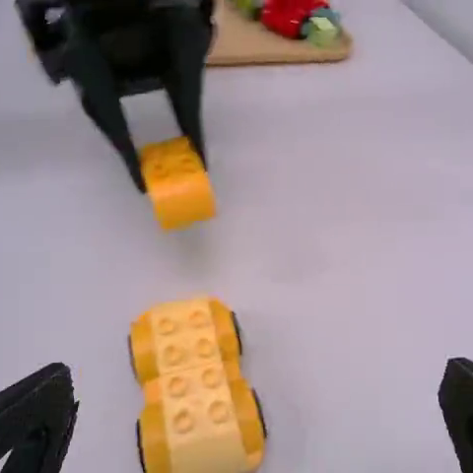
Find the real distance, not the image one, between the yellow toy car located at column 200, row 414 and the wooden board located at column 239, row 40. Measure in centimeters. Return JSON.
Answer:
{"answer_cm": 45.2}
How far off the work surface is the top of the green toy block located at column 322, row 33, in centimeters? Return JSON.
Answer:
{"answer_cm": 3.4}
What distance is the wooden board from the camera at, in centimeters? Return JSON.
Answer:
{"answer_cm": 48.4}
